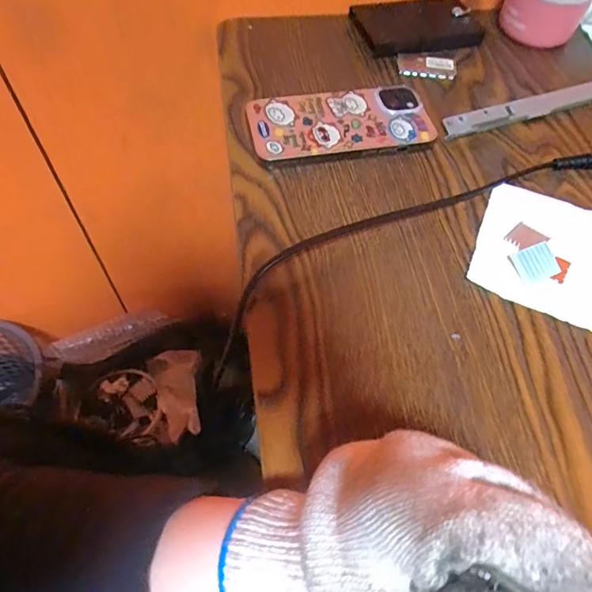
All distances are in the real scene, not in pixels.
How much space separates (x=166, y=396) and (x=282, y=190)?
494 millimetres

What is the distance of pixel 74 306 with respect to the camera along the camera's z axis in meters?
1.006

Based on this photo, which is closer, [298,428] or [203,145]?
[298,428]

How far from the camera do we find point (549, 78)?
16.60 inches

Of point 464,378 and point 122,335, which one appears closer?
point 464,378

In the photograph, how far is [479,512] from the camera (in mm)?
124

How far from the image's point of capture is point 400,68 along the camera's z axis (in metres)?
0.393

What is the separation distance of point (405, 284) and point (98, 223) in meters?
0.720

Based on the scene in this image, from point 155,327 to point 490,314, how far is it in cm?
67.0

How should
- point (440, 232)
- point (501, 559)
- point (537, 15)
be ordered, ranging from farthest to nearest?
1. point (537, 15)
2. point (440, 232)
3. point (501, 559)

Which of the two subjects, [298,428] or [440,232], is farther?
[440,232]

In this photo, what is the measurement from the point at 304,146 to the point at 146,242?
0.628 meters

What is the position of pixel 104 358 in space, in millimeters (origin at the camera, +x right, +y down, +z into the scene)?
(-341, 110, 830)

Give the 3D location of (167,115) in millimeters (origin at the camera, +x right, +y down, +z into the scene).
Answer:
(-154, -216, 561)

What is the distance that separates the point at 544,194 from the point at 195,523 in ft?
1.022

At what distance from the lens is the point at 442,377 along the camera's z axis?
10.49 inches

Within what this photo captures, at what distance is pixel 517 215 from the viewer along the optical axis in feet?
1.055

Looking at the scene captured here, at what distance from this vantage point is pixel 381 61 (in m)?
0.396

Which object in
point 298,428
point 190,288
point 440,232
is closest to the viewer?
point 298,428

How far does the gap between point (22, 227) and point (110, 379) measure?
12.16 inches

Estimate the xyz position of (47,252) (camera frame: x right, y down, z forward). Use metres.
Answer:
(-0.471, -0.083, 0.887)

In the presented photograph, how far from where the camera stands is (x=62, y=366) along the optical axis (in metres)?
0.805

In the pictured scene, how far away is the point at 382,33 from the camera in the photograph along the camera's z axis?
38.7 centimetres
